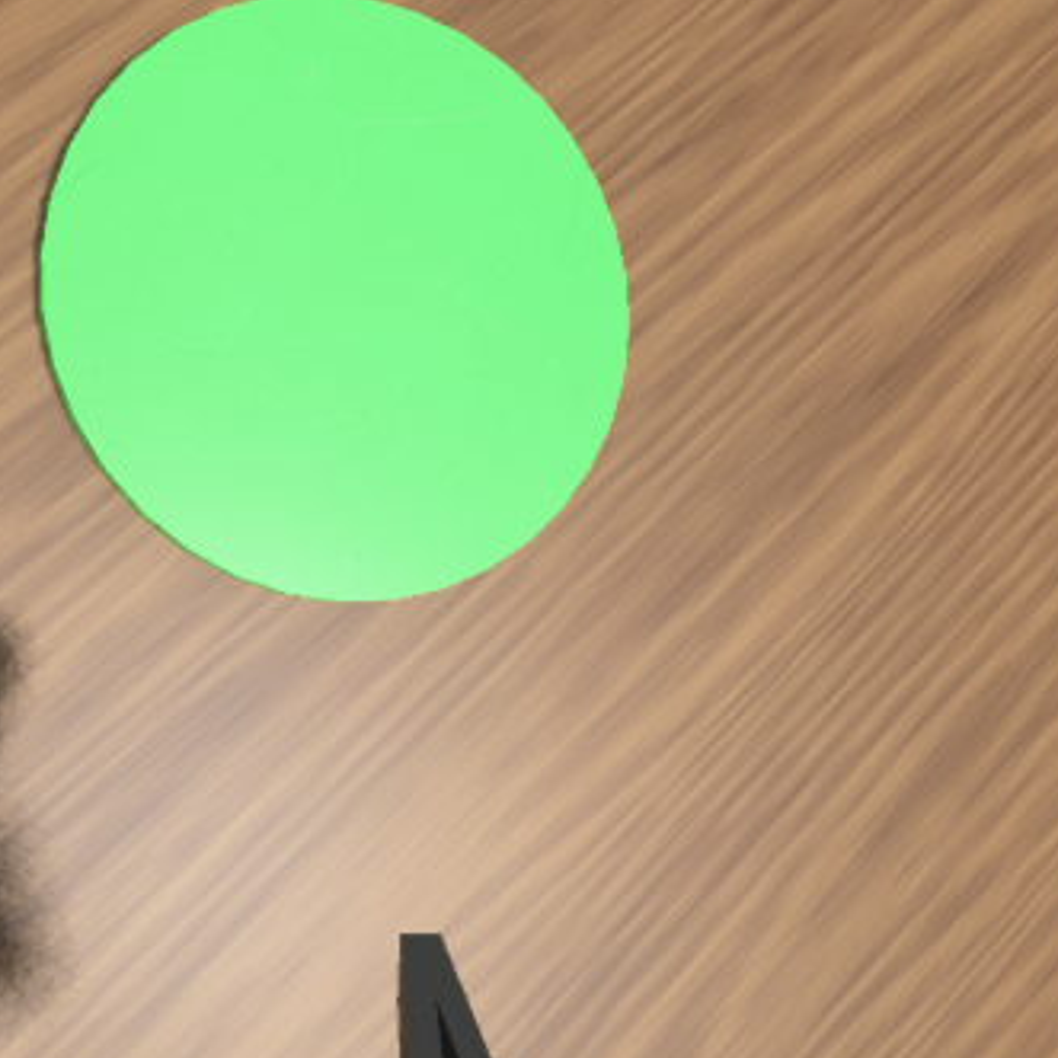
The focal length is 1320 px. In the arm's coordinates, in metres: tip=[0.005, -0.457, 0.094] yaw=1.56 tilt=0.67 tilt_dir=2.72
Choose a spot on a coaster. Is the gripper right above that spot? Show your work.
Coaster: at (334, 298)
Spot straight below the gripper: (45, 800)
Offset right in the picture ~ 0.037 m
Offset up in the picture ~ 0.067 m
Picture right, in the arm's axes = (cos(yaw), sin(yaw)) = (cos(1.56), sin(1.56)) = (0.011, 1.000)
Picture up, in the arm's axes = (-sin(yaw), cos(yaw)) = (-1.000, 0.011)
Move = offset right * picture right + offset up * picture up = 0.037 * (0.011, 1.000) + 0.067 * (-1.000, 0.011) = (-0.067, 0.038) m
Goal = tip + move = (0.005, -0.457) + (-0.067, 0.038) = (-0.062, -0.419) m
Length of the move = sqrt((-0.067)**2 + 0.038**2) = 0.077 m
Lined up (within 0.02 m)? 0.077 >= 0.02, so no
